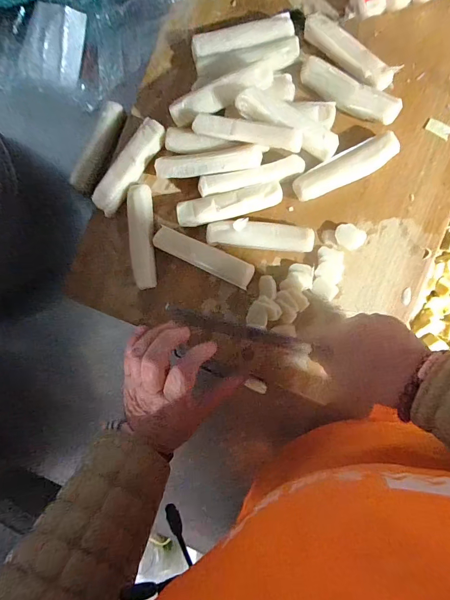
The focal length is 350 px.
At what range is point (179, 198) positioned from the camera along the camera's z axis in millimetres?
467

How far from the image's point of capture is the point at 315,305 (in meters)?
0.434

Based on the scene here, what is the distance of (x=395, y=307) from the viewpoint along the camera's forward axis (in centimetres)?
42.7

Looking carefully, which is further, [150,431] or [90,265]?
[90,265]

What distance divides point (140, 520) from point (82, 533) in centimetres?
5.7

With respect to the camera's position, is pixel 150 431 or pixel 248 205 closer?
pixel 150 431

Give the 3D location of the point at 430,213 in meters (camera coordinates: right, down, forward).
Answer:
(0.249, -0.105, 0.423)

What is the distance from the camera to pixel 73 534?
0.912ft

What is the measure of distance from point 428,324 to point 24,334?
73.3 cm

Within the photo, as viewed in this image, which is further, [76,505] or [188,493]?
[188,493]

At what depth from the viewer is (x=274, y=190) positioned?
424 mm

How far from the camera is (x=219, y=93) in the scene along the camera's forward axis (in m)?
0.416

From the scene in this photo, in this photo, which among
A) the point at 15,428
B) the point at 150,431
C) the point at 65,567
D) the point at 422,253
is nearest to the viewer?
the point at 65,567

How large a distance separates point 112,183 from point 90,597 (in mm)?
420

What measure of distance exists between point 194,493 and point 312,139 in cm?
47.0

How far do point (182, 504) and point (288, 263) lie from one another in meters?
0.346

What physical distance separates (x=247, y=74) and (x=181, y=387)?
35.8cm

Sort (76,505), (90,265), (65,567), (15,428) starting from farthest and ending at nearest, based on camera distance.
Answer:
(15,428) → (90,265) → (76,505) → (65,567)

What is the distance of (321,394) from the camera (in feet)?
1.446

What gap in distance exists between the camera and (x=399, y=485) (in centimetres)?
19.2

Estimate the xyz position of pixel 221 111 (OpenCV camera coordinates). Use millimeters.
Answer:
(-5, -234, 434)

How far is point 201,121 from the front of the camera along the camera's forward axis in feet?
1.342

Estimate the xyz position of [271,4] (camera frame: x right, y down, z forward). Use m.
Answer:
(0.061, -0.384, 0.453)
